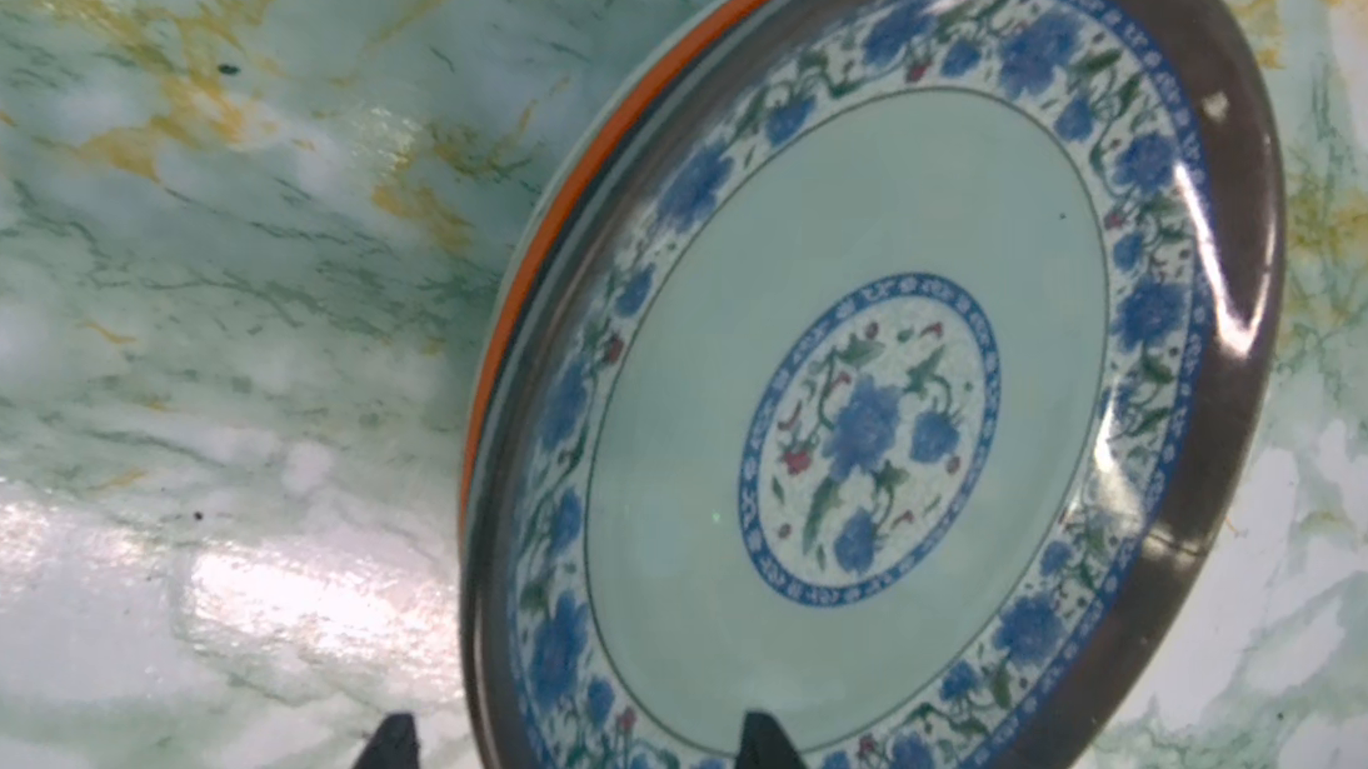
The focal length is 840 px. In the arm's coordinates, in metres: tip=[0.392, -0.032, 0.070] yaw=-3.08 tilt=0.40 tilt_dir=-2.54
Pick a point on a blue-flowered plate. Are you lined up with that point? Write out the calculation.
Blue-flowered plate: at (875, 388)
Going straight down, the gripper lands at: (528, 684)
Gap right in the picture: about 0.068 m
Gap up in the picture: about 0.020 m
Picture right, in the arm's axes = (cos(yaw), sin(yaw)) = (cos(-3.08), sin(-3.08)) = (-0.998, -0.062)
Picture up, in the arm's axes = (-sin(yaw), cos(yaw)) = (0.062, -0.998)
Move = gap right * picture right + gap up * picture up = 0.068 * (-0.998, -0.062) + 0.020 * (0.062, -0.998) = (-0.067, -0.024) m
New position = tip + move = (0.392, -0.032) + (-0.067, -0.024) = (0.325, -0.056) m
Length of the move = sqrt((-0.067)^2 + (-0.024)^2) = 0.071 m
Lined up (within 0.02 m)? 0.071 >= 0.02, so no
